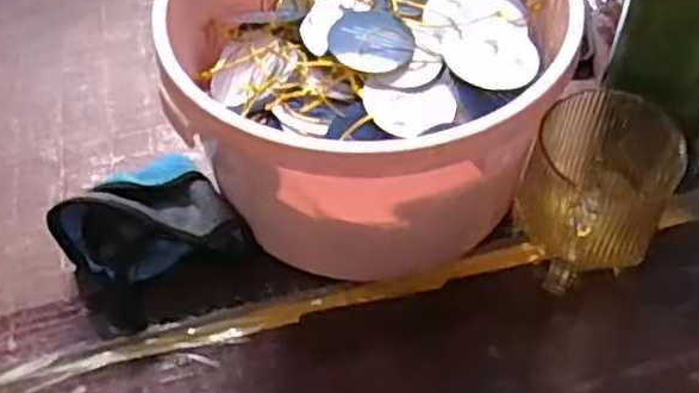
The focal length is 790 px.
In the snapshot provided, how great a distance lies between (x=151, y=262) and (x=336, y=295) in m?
0.109

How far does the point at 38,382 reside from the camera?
435 mm

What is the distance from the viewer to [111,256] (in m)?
0.450

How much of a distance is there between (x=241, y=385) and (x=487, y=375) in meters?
0.131

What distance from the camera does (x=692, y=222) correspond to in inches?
19.05

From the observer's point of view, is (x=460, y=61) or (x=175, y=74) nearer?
(x=175, y=74)

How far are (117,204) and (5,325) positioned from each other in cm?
9.9

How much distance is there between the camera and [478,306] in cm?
45.0

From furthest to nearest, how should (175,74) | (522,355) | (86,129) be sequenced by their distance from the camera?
(86,129) > (522,355) > (175,74)

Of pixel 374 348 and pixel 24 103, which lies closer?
pixel 374 348

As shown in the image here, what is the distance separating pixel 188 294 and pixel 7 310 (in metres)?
0.103

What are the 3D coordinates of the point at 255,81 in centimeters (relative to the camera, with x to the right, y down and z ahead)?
(-5.2, -6.4, 43.6)

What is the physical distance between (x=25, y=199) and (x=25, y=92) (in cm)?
10.1

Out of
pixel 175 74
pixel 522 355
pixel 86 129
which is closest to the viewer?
pixel 175 74

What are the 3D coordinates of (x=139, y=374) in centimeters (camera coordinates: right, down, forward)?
(-11.4, 9.6, 43.8)

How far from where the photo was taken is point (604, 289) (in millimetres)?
462

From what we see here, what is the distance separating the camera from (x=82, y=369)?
0.439 metres

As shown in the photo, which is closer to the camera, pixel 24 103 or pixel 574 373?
pixel 574 373

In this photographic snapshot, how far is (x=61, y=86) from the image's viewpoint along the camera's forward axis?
0.572 meters

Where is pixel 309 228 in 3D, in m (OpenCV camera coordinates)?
(-0.023, 0.018, 0.456)

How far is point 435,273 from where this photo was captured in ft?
1.520

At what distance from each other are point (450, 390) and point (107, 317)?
7.64 inches

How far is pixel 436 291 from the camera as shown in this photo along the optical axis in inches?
18.17
